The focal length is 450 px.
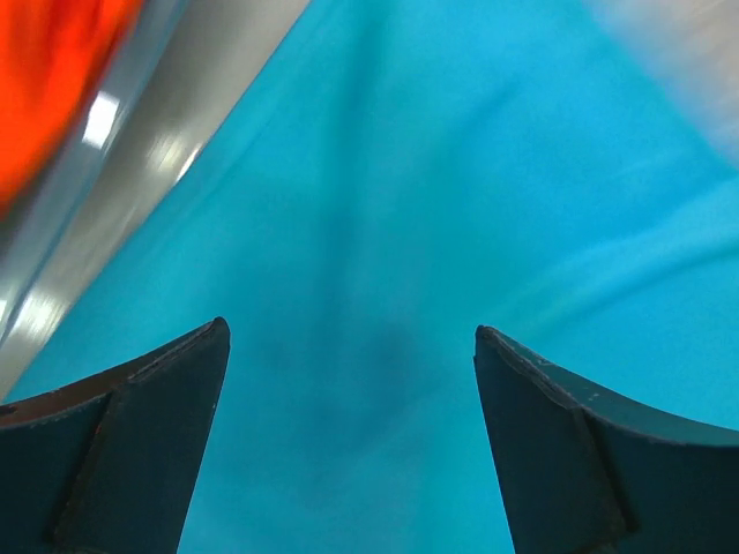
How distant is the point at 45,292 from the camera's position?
203 mm

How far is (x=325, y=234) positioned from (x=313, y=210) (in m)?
0.01

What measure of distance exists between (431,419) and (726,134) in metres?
0.28

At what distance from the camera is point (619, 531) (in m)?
0.07

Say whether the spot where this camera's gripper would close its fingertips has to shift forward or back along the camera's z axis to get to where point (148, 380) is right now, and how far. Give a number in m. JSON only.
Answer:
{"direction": "back", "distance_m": 0.052}

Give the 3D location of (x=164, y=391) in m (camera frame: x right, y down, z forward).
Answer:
(-0.047, 0.026, 0.104)

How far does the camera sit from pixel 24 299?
20.1 cm

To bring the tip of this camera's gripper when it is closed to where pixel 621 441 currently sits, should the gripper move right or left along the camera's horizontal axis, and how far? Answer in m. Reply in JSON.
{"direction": "right", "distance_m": 0.042}

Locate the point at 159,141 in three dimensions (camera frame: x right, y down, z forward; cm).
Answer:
(-9.7, -6.5, 21.0)

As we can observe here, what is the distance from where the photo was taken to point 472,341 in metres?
0.26

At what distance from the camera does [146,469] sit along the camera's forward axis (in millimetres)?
96

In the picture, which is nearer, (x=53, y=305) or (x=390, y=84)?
(x=53, y=305)

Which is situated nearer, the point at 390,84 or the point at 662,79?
the point at 390,84

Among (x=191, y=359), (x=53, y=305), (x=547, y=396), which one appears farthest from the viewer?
(x=53, y=305)

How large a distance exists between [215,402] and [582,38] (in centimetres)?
28.1

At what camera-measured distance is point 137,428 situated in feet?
0.30

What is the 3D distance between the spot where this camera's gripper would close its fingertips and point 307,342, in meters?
0.09

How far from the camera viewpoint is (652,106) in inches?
11.23

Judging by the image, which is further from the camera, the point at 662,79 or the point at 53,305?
the point at 662,79

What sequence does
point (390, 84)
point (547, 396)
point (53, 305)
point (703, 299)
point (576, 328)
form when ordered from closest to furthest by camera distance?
point (547, 396) < point (53, 305) < point (390, 84) < point (576, 328) < point (703, 299)

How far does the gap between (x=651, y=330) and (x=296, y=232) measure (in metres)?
0.25

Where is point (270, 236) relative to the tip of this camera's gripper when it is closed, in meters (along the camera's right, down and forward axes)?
(-0.042, -0.039, 0.075)

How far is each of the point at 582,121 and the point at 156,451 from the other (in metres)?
0.28

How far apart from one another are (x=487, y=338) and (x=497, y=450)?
1.25 inches

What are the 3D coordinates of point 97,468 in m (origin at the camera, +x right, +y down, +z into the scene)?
(-0.048, 0.033, 0.079)

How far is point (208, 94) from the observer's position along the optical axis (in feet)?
0.70

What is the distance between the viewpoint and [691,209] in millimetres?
302
